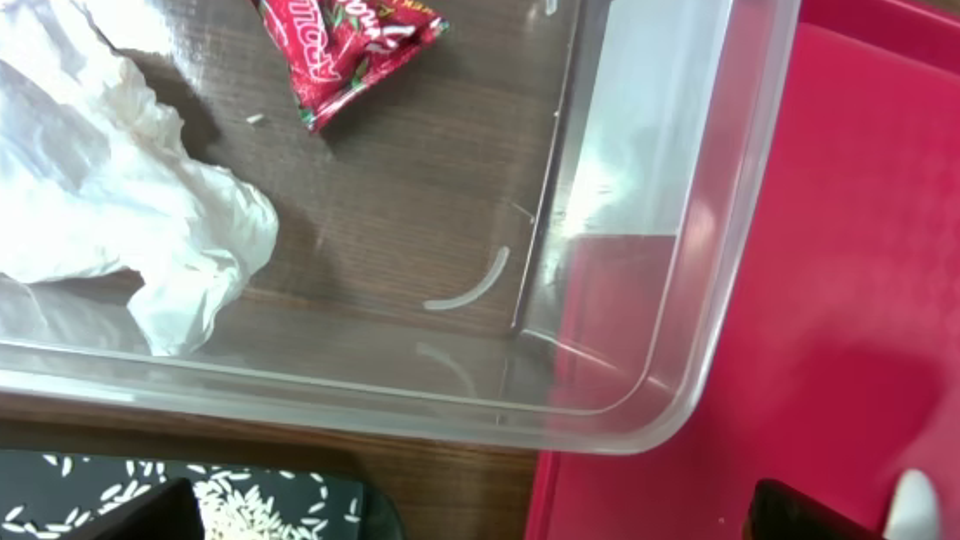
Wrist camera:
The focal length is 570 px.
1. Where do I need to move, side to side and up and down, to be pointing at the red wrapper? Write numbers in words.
Left: thirty-nine millimetres, then up: seventy-one millimetres
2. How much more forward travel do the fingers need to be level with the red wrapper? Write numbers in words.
One hundred eighteen millimetres
